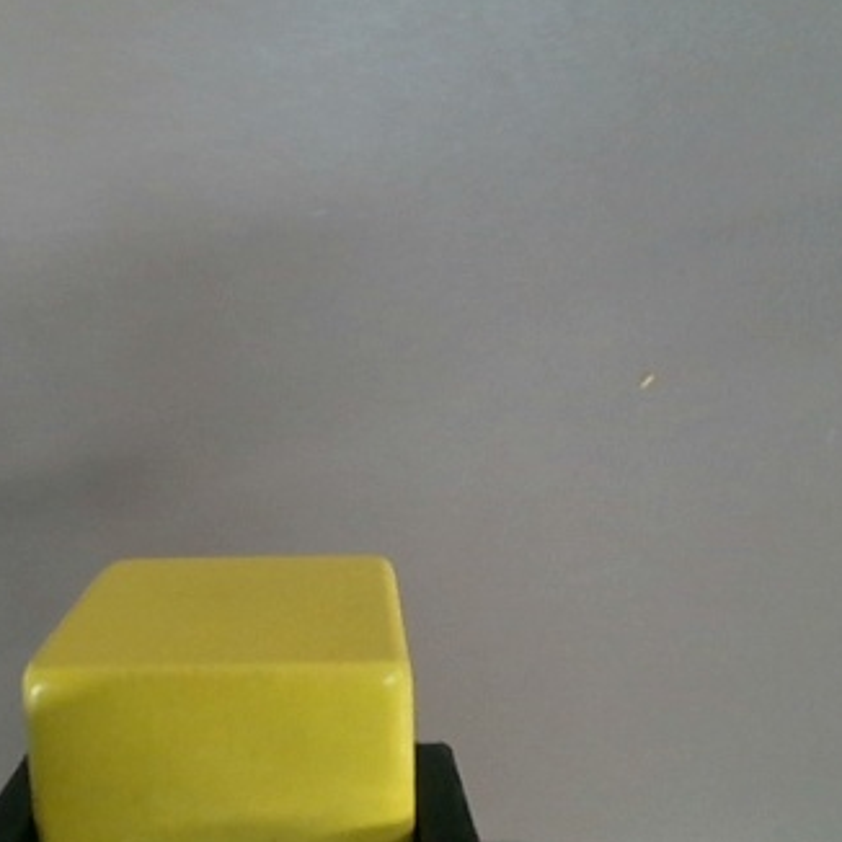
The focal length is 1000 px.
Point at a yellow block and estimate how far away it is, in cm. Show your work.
Position in the image: (220, 706)
Edge pixels: (34, 786), (411, 786)
Apparent span = 411 − 34 = 377 px
Physical span ≈ 5.0 cm
Depth = focal length × physical span ÷ apparent span = 1000 × 5.0 ÷ 377 = 13.3 cm
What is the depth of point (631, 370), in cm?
39.5
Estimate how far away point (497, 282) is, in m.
0.385
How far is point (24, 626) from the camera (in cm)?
42.4
